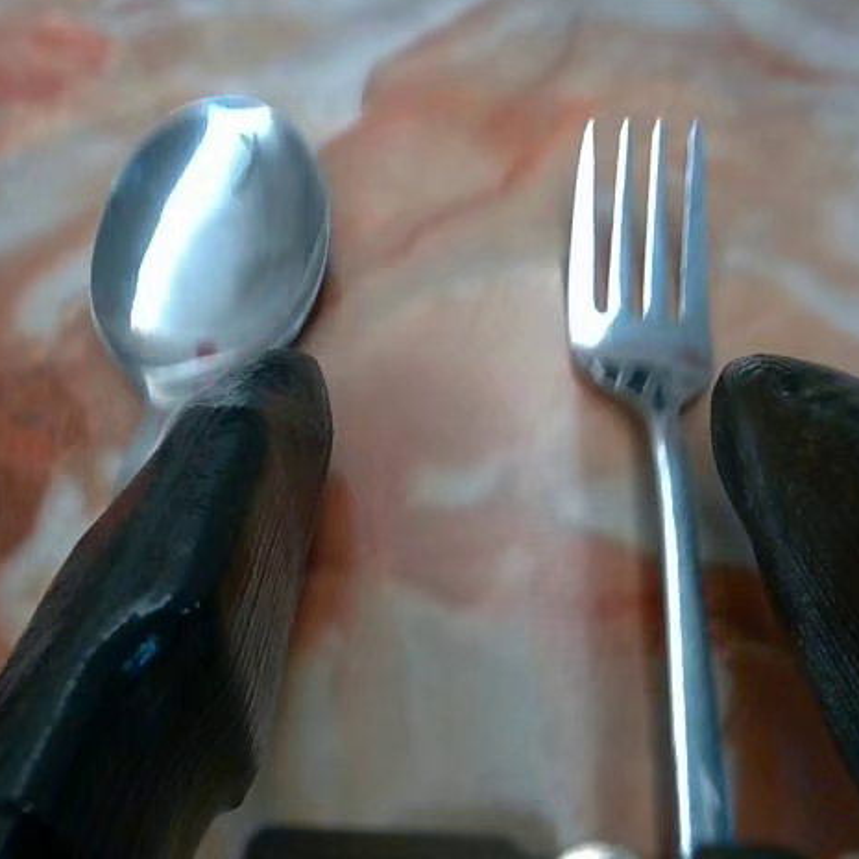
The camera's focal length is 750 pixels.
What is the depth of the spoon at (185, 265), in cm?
13.0
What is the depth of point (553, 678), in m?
0.09
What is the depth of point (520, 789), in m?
0.09
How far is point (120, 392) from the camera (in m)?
0.12
